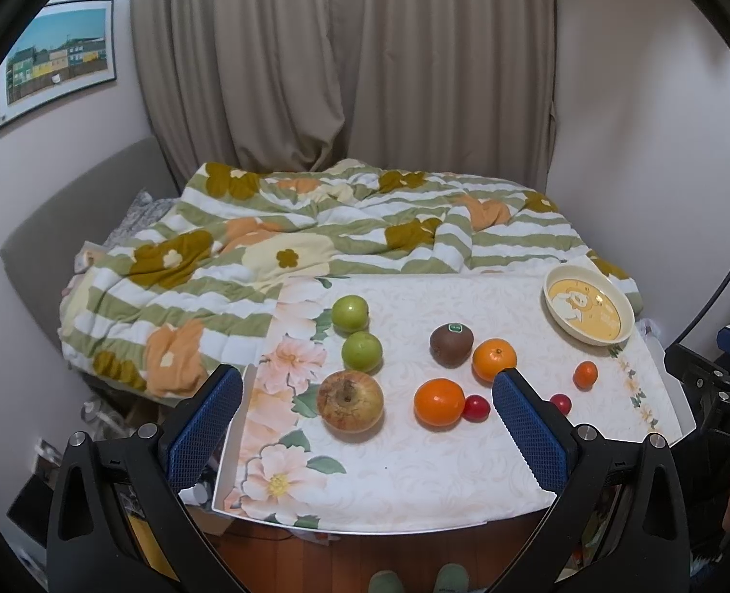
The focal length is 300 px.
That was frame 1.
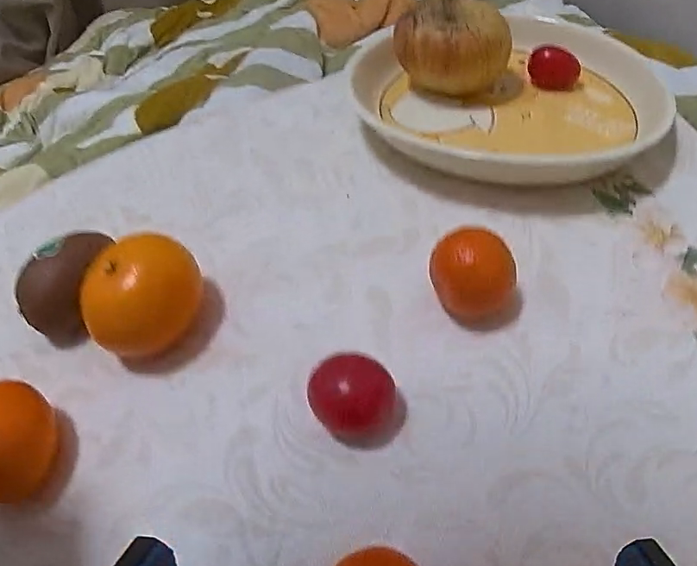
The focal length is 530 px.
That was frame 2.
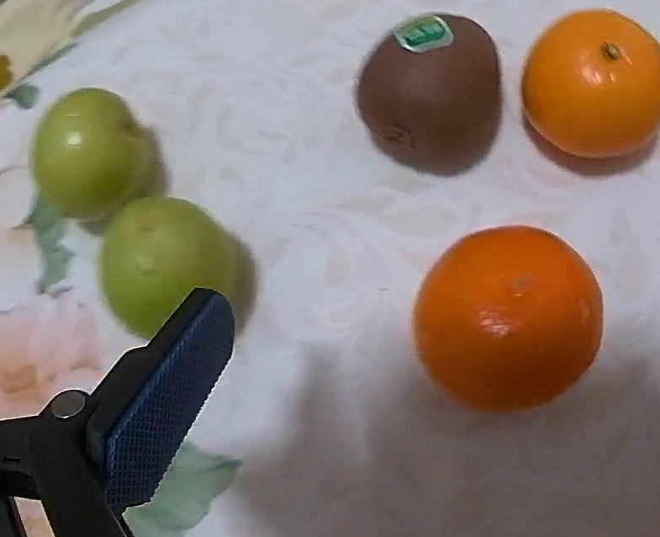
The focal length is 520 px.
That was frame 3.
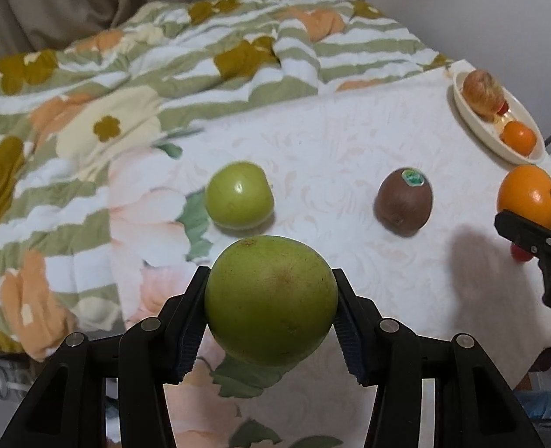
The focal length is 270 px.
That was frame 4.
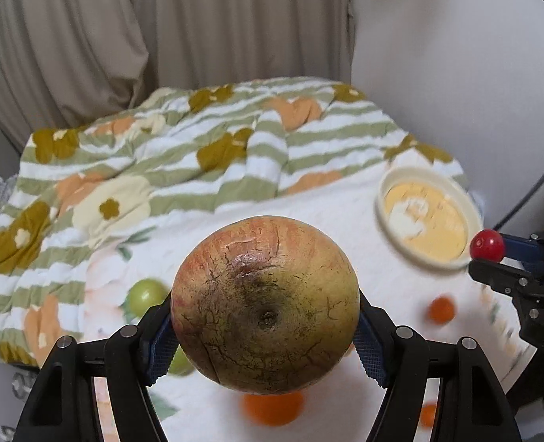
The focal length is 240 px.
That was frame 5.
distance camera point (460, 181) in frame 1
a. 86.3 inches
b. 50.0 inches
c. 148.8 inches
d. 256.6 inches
b
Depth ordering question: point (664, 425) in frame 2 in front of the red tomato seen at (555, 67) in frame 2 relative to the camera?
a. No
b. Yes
b
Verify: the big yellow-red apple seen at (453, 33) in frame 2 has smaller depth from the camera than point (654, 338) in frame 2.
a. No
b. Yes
a
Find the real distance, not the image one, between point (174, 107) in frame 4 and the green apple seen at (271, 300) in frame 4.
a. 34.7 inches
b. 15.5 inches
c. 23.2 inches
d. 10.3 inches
c
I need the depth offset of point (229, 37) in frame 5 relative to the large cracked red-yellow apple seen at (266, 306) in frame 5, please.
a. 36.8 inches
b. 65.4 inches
a
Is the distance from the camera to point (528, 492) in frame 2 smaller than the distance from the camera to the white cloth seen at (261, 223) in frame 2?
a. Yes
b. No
a
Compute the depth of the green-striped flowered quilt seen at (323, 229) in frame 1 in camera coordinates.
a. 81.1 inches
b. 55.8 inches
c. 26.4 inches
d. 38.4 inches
d
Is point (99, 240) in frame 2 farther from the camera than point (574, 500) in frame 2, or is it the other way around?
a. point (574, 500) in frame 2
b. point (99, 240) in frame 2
b
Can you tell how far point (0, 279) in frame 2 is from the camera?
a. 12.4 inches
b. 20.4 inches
a
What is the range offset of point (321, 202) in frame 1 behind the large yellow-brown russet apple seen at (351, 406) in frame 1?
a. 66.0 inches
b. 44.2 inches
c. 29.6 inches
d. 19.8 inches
c
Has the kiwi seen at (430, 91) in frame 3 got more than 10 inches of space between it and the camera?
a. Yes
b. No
b
